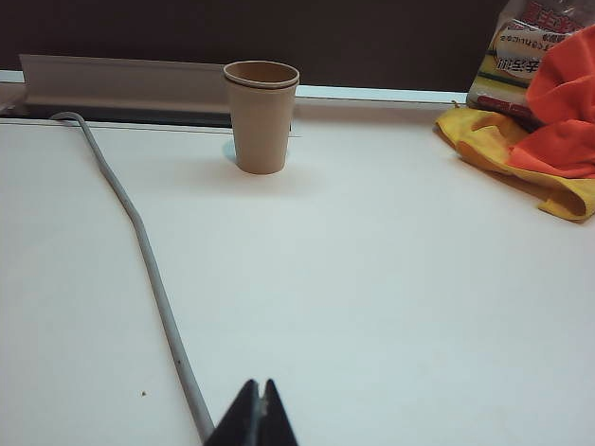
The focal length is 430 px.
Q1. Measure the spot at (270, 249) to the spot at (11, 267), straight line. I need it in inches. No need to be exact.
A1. 7 in

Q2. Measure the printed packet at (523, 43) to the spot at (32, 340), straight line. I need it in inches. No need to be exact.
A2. 23 in

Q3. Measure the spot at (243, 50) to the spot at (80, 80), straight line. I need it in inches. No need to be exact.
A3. 9 in

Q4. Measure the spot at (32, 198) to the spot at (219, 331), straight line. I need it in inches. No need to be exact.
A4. 10 in

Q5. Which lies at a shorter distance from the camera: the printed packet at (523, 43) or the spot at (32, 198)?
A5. the spot at (32, 198)

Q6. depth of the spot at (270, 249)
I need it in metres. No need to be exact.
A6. 0.35 m

